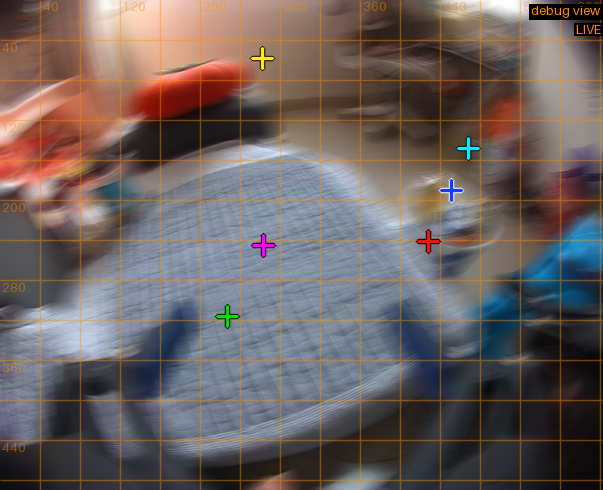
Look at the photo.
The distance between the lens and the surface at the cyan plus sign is 110.0 cm.
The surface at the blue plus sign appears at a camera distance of 41.0 cm.
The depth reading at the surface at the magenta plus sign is 36.8 cm.
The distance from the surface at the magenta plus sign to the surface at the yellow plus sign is 152.6 cm.
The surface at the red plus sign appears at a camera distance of 34.9 cm.
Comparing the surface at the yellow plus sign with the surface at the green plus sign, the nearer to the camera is the surface at the green plus sign.
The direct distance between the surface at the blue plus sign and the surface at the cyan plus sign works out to 116.5 cm.
